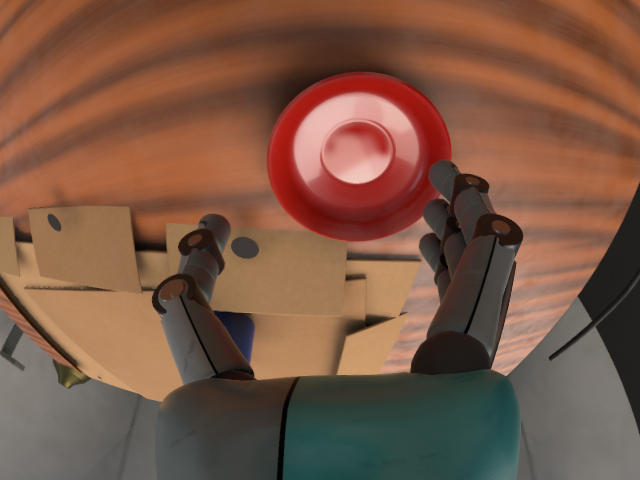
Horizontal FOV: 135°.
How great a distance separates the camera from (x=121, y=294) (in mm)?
257

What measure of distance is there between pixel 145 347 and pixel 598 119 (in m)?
0.624

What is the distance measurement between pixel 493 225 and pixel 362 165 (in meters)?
0.120

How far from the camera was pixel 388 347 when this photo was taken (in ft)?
1.105

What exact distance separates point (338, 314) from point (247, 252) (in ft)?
0.315

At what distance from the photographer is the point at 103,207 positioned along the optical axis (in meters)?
0.200

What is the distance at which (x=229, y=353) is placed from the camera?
0.065 meters

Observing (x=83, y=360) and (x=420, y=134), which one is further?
(x=83, y=360)

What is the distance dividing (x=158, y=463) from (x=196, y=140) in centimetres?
18.3

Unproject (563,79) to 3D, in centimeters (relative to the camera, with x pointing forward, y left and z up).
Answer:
(12.1, -18.6, 12.3)

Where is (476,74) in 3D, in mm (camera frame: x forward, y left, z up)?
(134, -102, 108)

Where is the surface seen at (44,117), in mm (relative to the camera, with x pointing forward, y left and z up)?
(135, 249, 111)

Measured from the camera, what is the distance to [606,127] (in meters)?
0.135

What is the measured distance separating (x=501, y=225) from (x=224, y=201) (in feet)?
0.610

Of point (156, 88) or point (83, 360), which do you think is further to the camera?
point (83, 360)

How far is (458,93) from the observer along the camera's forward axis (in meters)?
0.144

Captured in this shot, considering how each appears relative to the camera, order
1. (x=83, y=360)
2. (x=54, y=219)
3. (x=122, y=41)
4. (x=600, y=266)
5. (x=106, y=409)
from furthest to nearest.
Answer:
1. (x=106, y=409)
2. (x=600, y=266)
3. (x=83, y=360)
4. (x=54, y=219)
5. (x=122, y=41)

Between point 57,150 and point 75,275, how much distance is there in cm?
14.0

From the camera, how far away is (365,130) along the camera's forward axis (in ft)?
0.519

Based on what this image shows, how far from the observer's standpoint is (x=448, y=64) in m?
0.132

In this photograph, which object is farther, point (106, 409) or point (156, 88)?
point (106, 409)

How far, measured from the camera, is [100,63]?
0.395ft

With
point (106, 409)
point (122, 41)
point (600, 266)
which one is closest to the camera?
point (122, 41)
